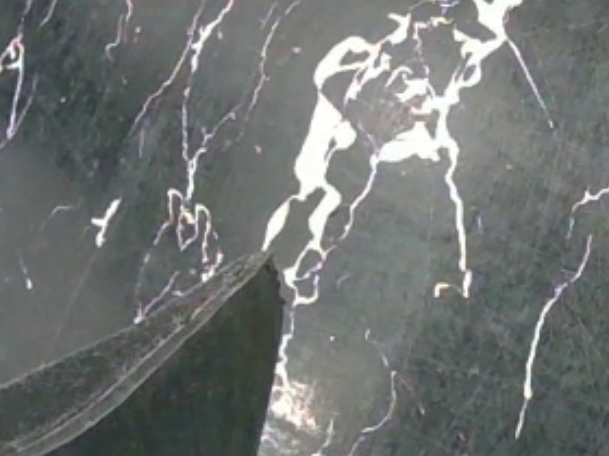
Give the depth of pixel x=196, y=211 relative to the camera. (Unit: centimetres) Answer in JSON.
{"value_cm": 30.9}
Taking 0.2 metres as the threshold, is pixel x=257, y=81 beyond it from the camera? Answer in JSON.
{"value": true}
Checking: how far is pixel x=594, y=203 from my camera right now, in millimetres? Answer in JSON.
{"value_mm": 235}
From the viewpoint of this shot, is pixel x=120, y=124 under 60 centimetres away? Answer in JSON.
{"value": true}
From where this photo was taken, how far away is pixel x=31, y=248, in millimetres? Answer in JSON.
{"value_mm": 346}
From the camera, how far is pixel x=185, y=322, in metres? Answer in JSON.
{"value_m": 0.118}
